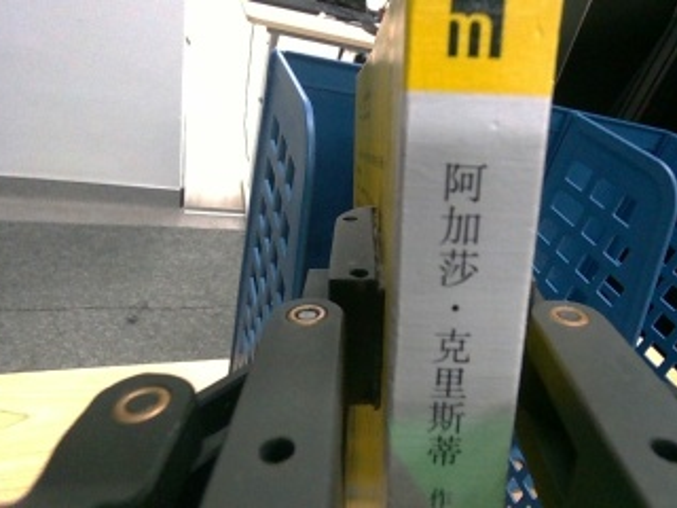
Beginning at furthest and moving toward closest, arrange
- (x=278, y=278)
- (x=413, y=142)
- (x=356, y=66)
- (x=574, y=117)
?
(x=574, y=117)
(x=356, y=66)
(x=278, y=278)
(x=413, y=142)

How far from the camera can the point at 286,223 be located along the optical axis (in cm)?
16.3

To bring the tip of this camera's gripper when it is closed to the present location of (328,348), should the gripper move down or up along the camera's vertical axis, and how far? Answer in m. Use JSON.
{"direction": "down", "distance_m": 0.018}

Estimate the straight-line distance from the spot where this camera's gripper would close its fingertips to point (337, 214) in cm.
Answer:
14.0

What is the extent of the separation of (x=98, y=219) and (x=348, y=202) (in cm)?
148.4

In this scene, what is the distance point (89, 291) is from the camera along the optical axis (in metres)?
1.26

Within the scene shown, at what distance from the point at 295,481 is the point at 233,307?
1303 millimetres

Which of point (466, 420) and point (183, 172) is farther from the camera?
point (183, 172)

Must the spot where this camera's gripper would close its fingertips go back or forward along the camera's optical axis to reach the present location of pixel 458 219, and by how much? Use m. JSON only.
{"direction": "back", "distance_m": 0.047}

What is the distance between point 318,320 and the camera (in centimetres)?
7.5

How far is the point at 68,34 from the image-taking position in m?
1.31

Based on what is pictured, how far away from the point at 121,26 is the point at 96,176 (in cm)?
47.2

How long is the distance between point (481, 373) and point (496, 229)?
21 mm

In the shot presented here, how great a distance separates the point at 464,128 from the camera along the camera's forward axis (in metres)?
0.06

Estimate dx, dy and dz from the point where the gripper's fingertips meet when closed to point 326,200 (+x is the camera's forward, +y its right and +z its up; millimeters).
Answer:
(132, -21, 23)

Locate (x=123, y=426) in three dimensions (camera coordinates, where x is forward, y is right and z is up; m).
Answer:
(0.057, -0.025, -0.020)

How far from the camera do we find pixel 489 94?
0.181ft

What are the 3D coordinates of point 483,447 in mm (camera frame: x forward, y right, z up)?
(68, 22, -29)

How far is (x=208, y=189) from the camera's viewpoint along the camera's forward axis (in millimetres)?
1746

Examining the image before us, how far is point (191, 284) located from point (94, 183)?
0.52 metres

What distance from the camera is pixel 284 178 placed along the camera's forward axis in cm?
16.6

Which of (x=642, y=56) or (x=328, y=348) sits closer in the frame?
(x=328, y=348)

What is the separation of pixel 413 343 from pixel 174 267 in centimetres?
142.5

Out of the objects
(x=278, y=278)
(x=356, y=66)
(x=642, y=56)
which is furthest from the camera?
(x=642, y=56)

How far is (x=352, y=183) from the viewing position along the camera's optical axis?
23.4 cm

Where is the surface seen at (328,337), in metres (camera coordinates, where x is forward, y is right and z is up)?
(0.071, -0.001, -0.013)

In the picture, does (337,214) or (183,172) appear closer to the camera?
(337,214)
